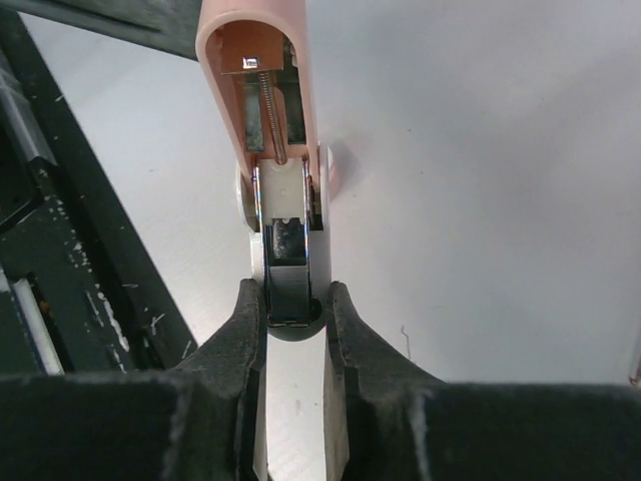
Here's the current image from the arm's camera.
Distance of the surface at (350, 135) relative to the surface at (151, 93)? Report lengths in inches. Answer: Close to 6.4 inches.
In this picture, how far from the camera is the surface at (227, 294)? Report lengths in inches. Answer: Looks like 10.7 inches.
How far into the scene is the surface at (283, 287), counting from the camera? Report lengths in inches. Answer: 5.3 inches or so.
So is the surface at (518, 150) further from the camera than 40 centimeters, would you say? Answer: no
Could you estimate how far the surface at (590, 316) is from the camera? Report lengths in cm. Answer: Approximately 22.7 centimeters.
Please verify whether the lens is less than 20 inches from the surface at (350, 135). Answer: yes
